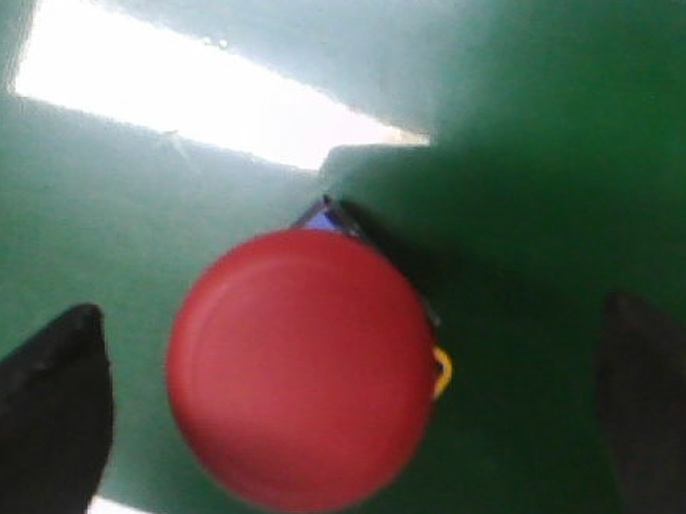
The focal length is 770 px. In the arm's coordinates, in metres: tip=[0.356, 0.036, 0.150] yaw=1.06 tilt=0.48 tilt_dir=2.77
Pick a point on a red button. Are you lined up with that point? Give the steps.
Red button: pixel (300, 361)
Spot straight below the gripper: (369, 360)
Error right in the image ≈ -0.008 m
Error up in the image ≈ 0.004 m
Image right, in the arm's axes = (cos(yaw), sin(yaw)) = (cos(1.06), sin(1.06)) = (0.489, 0.872)
Image up, in the arm's axes = (-sin(yaw), cos(yaw)) = (-0.872, 0.489)
Move = error right × image right + error up × image up = -0.008 × (0.489, 0.872) + 0.004 × (-0.872, 0.489) = (-0.007, -0.005) m
Target = tip + move = (0.356, 0.036) + (-0.007, -0.005) = (0.349, 0.031) m
Length of the move = √((-0.007)² + (-0.005)²) = 0.009 m
Lined up (within 0.02 m)? 0.009 < 0.02, so yes
